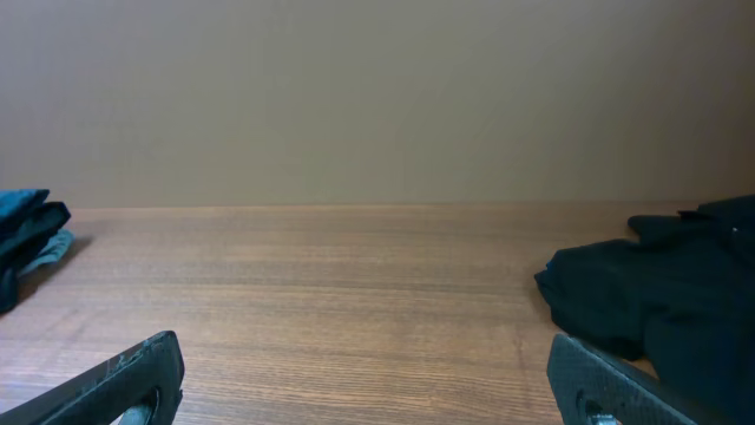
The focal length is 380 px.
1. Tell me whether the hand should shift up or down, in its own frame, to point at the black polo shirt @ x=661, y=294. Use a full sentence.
In the gripper's frame, the vertical direction toward the black polo shirt @ x=661, y=294 is down.
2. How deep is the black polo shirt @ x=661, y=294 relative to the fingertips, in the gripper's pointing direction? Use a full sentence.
In the gripper's forward direction, the gap from the tips to the black polo shirt @ x=661, y=294 measures 218 mm.
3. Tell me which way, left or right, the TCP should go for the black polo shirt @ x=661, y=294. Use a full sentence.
The black polo shirt @ x=661, y=294 is positioned to the gripper's right.
